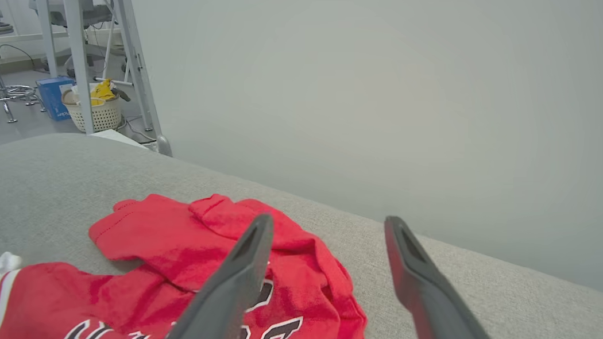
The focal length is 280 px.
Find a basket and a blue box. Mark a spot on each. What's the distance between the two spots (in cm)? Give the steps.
Basket: pixel (106, 111), depth ≈ 132.6 cm
Blue box: pixel (53, 87), depth ≈ 139.3 cm
Gap across the image ≈ 38.1 cm
Depth gap = 139.3 - 132.6 = 6.7 cm
Total distance = sqrt(gap across the image^2 + depth gap^2) = sqrt(38.1^2 + 6.7^2) = 38.7 cm
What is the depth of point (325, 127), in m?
0.552
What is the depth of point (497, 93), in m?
0.399
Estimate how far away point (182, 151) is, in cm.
79.9
